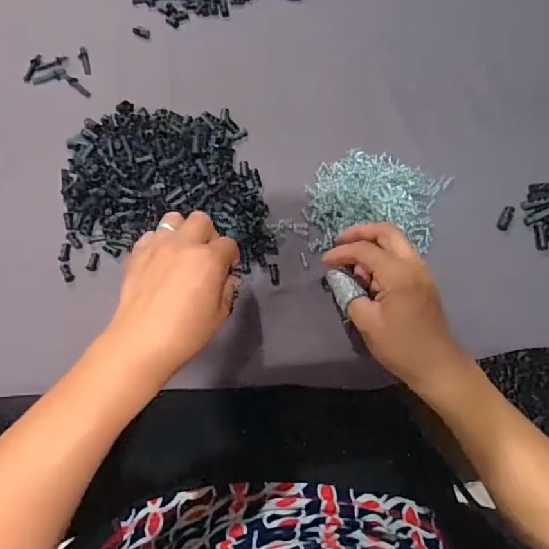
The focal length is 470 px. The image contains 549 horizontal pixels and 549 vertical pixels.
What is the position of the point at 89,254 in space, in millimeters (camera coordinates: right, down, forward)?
(-167, -18, 427)

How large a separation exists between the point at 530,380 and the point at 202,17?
0.811 m

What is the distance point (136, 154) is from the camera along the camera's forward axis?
43.4cm

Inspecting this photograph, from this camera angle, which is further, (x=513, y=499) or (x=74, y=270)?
(x=74, y=270)

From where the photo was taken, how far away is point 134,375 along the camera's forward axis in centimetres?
31.0

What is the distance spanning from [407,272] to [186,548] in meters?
0.275

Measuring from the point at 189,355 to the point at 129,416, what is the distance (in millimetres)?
55

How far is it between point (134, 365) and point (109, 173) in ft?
0.668

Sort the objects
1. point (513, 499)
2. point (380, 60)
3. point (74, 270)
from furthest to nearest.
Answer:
1. point (380, 60)
2. point (74, 270)
3. point (513, 499)

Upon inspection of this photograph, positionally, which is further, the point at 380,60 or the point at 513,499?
the point at 380,60

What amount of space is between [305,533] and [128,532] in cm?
16.5

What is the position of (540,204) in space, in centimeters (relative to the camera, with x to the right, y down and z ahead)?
(25.4, -6.7, 45.2)

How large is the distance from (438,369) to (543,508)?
0.113 m

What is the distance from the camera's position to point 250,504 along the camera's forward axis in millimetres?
399

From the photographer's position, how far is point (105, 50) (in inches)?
20.81

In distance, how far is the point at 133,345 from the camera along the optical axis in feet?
1.026

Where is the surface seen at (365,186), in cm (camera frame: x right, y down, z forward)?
(8.5, -8.2, 44.1)

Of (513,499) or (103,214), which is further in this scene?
(103,214)

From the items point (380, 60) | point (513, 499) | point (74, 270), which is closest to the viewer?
point (513, 499)

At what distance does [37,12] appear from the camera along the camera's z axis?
549mm

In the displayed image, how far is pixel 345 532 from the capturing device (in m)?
0.375

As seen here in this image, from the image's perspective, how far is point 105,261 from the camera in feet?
1.389

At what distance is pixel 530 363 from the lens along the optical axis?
87.6 cm
